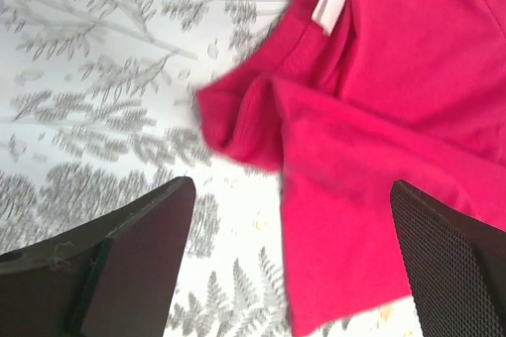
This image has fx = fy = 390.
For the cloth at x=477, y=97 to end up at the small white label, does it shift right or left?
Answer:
left
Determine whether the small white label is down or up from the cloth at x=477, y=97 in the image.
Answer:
up
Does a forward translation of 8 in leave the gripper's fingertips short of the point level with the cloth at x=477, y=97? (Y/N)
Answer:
N
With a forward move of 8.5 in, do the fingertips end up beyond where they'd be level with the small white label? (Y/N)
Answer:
Y
